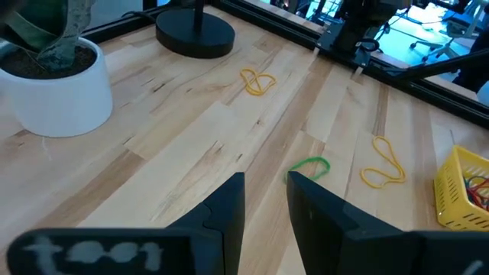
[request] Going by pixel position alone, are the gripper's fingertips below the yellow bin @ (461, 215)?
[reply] no
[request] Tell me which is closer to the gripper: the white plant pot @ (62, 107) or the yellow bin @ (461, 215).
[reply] the white plant pot
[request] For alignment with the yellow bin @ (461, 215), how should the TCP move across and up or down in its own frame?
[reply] right 24.1 cm / down 12.5 cm
